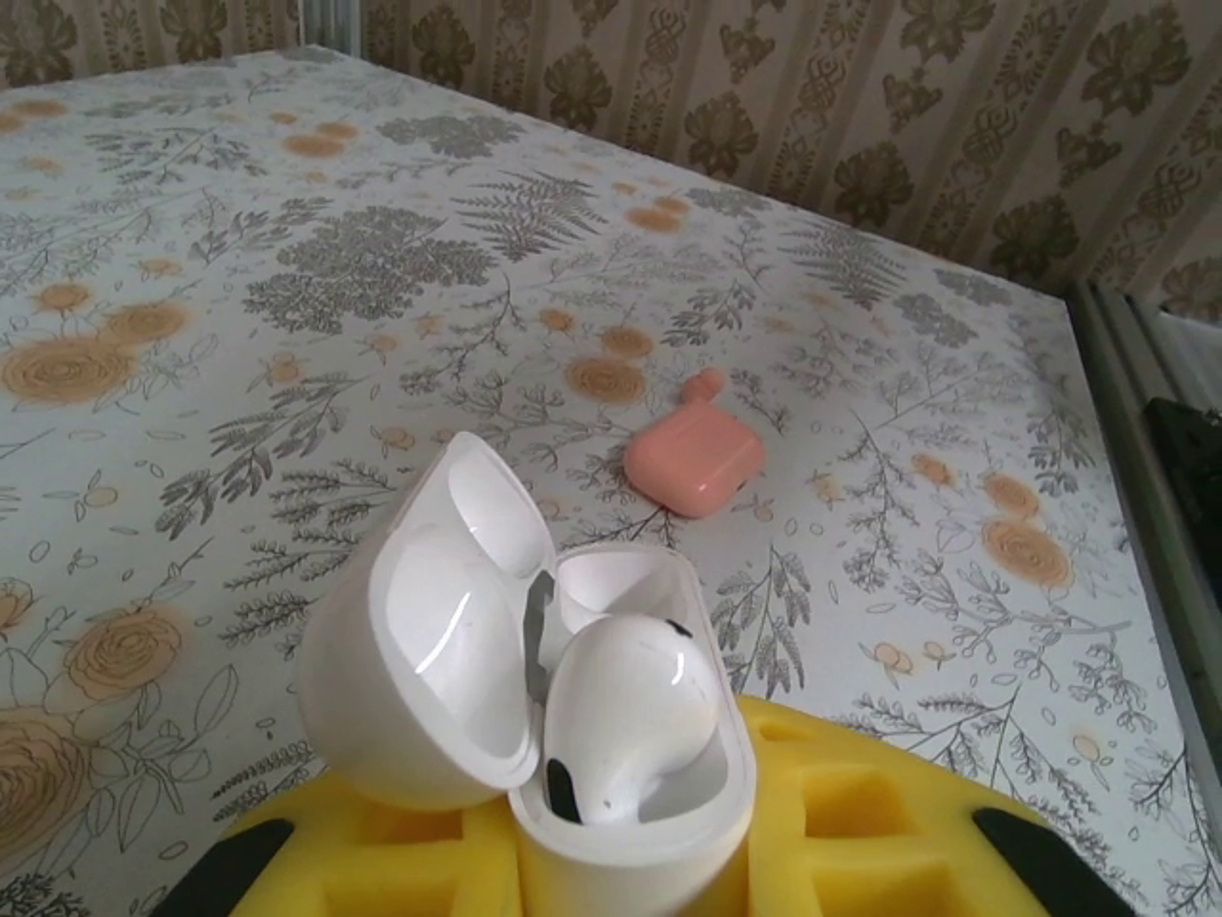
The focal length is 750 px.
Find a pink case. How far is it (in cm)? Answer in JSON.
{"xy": [692, 465], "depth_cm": 29.1}
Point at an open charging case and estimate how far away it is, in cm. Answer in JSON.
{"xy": [449, 652], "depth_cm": 6.1}
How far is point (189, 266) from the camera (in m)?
0.359
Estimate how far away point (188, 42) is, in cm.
60.2
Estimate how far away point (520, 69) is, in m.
0.693
